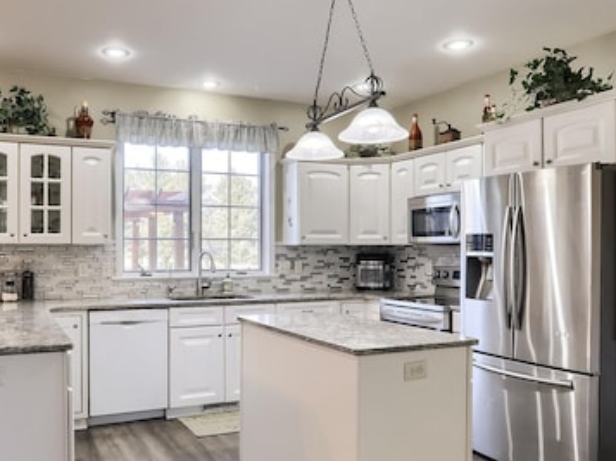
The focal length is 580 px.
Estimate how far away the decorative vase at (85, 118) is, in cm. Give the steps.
Edge pixels: (83, 102), (83, 139)
Real span ≈ 28.9 cm
Span in pixels = 139 − 102 = 37 px
Distance = focal length × real span ÷ span in pixels = 580 × 28.9 ÷ 37 = 453.0 cm
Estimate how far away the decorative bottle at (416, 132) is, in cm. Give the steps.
Edge pixels: (415, 113), (415, 150)
Real span ≈ 32.9 cm
Span in pixels = 150 − 113 = 37 px
Distance = focal length × real span ÷ span in pixels = 580 × 32.9 ÷ 37 = 515.7 cm
